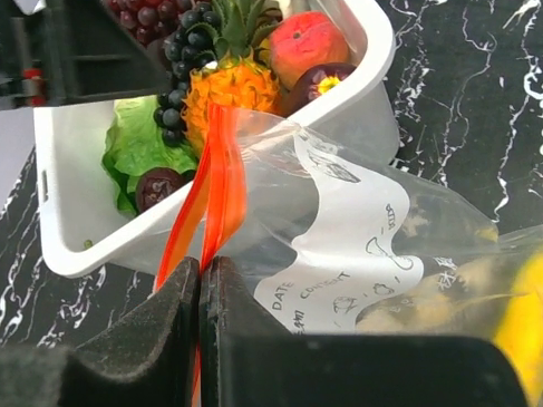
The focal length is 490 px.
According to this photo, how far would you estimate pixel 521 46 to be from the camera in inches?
16.89

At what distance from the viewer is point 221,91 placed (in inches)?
16.80

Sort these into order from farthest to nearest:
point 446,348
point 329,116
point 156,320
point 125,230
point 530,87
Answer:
point 530,87, point 125,230, point 329,116, point 156,320, point 446,348

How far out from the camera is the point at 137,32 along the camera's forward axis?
521 mm

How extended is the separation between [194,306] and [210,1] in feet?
1.537

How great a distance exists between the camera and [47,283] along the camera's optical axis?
1.947 feet

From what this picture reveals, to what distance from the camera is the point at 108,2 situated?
1.752ft

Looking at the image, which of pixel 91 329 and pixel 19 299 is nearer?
pixel 91 329

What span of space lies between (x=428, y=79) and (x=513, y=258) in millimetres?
187

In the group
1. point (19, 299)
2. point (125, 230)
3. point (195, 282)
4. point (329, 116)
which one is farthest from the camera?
point (19, 299)

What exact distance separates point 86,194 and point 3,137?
0.400 meters

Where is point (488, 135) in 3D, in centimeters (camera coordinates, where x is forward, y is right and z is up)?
(41.0, 17.6, 5.5)

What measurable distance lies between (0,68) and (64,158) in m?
0.209

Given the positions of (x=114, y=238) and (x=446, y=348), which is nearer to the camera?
(x=446, y=348)

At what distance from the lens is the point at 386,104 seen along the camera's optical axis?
1.235 feet

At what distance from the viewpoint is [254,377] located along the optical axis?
32 millimetres

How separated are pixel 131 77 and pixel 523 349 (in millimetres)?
296

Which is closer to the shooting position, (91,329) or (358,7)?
(358,7)

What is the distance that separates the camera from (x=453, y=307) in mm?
313

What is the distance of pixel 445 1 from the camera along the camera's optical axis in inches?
19.05

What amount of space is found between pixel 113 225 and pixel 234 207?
348 millimetres

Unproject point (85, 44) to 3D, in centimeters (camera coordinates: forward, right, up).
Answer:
(26.9, -10.7, 9.1)

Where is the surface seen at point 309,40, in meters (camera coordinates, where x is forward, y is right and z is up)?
(0.446, 0.033, 0.148)
